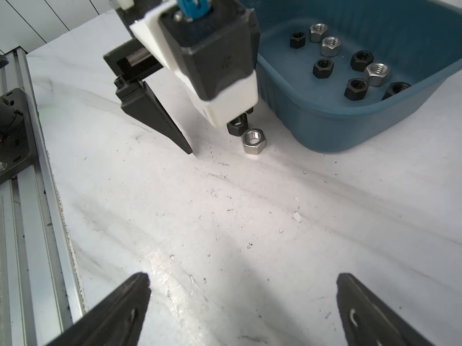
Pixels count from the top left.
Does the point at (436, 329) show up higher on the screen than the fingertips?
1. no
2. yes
1
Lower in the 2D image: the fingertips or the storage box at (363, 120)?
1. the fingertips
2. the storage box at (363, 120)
1
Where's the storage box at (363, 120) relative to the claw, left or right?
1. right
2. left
1
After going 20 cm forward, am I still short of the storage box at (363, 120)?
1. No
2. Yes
1
